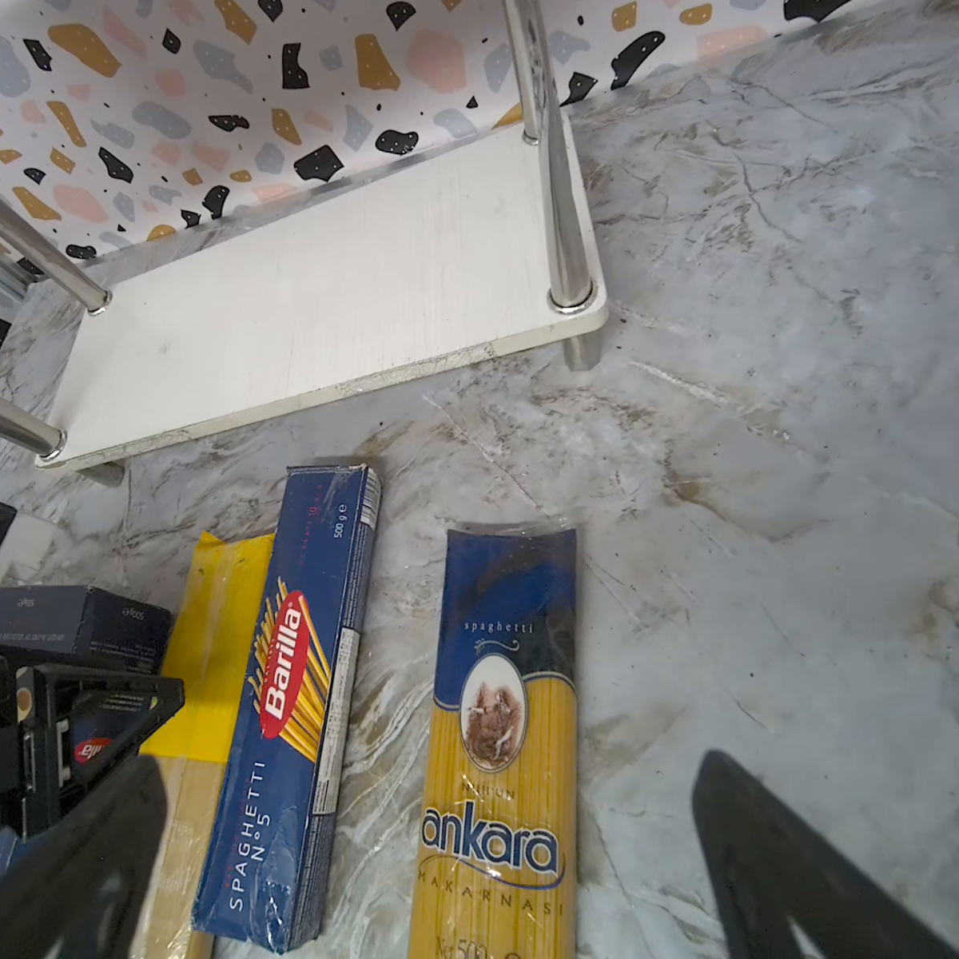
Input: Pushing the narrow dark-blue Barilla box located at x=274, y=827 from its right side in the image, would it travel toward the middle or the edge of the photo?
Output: the edge
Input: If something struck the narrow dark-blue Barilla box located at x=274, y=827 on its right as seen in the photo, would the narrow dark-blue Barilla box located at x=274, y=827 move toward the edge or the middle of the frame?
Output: the edge
